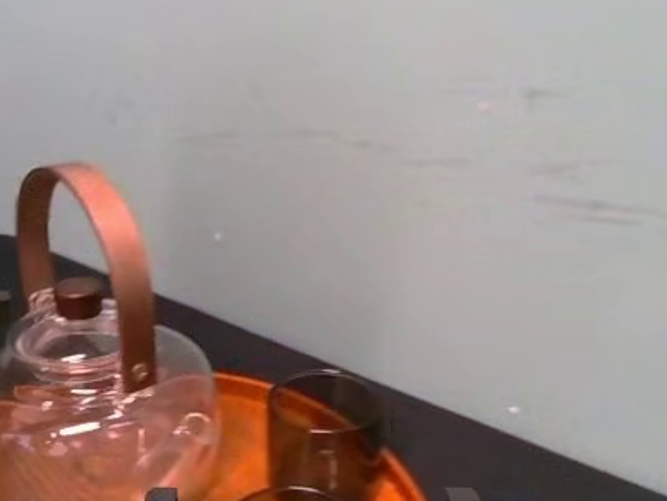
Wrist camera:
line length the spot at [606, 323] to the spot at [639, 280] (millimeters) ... 34
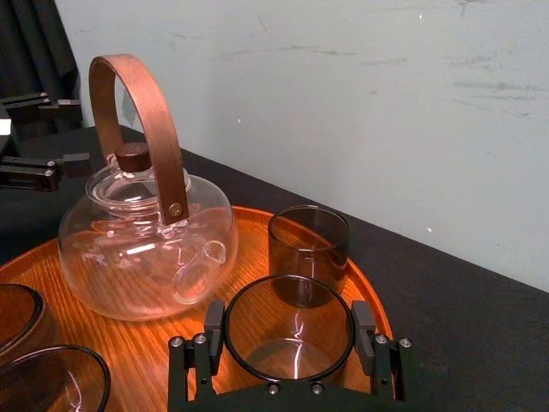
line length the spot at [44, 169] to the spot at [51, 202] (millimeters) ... 235
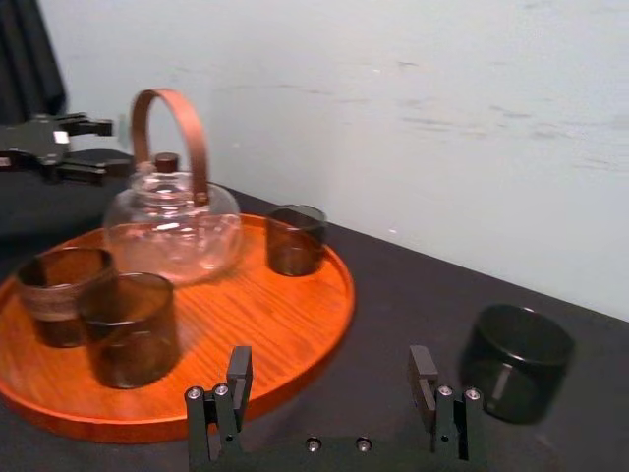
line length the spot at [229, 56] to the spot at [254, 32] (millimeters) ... 64
